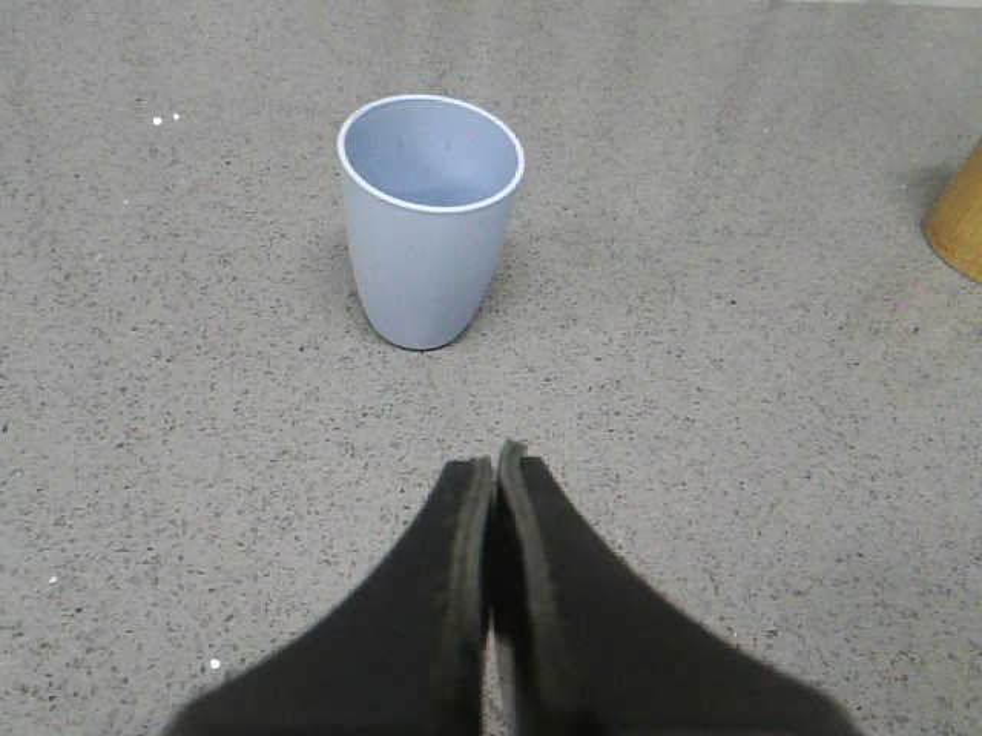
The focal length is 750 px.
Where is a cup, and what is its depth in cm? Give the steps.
Position in the image: (434, 167)
Edges: (431, 95), (431, 348)
Apparent size = 348 - 95 = 253 px
True size ≈ 11.9 cm
Depth = focal length × true size / apparent size = 750 × 11.9 / 253 = 35.3 cm
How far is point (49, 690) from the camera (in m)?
0.262
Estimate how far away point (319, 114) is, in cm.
49.2
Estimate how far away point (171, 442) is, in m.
0.328
